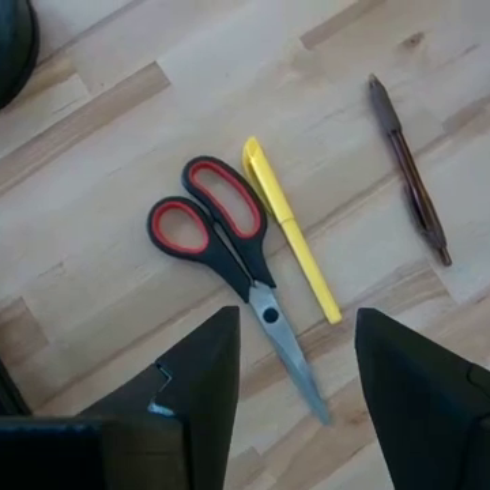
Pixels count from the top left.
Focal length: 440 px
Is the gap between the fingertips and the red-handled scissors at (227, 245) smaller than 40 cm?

Yes.

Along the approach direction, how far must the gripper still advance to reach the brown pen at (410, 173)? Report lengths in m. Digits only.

0.204

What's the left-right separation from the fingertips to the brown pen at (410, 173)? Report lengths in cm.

right by 9.3

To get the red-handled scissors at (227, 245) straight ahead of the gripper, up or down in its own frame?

down

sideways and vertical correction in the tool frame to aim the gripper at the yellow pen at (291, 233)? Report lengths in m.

right by 0.012, down by 0.036

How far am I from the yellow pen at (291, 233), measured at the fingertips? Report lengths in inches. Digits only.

7.4

